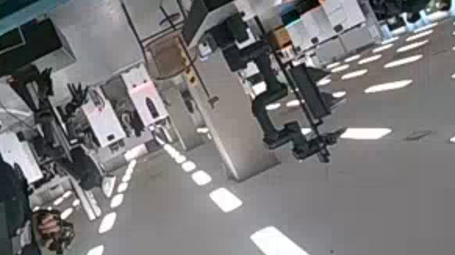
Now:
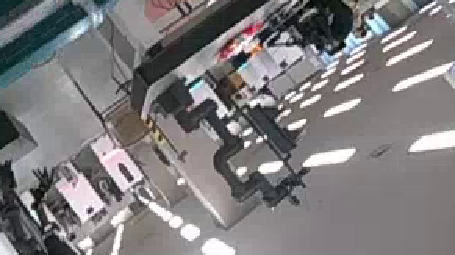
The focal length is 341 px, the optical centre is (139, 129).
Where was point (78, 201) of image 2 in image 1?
[101, 126]
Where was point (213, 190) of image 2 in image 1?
[235, 140]
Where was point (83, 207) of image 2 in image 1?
[105, 133]
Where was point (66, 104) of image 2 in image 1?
[108, 26]
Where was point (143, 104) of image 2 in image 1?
[195, 32]
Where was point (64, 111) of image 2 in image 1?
[105, 34]
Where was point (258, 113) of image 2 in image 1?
[299, 73]
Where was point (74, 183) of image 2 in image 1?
[100, 109]
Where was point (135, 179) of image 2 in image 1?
[159, 116]
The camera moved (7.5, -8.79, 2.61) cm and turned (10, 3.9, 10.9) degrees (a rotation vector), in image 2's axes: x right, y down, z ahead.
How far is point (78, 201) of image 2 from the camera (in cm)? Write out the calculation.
Match in image 1: (101, 126)
Lens distortion: small
Without the rotation = (101, 126) rotated by (-10, -3.9, -10.9) degrees = (82, 196)
Parallax in y = 196 - 201 = -5 px, too small to triangulate
Estimated depth ≈ 598.9 cm
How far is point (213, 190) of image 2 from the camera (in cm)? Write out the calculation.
Match in image 1: (235, 140)
Lens distortion: small
Without the rotation = (235, 140) rotated by (-10, -3.9, -10.9) degrees = (218, 183)
Parallax in y = 183 - 190 = -7 px, too small to triangulate
Estimated depth ≈ 559.6 cm
